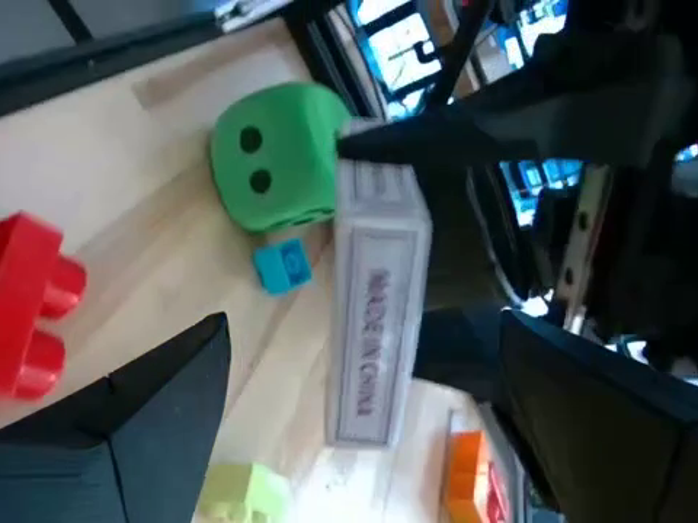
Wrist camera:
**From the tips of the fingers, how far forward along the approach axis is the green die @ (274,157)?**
Estimated 19.5cm.

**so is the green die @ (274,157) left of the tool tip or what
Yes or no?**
Yes

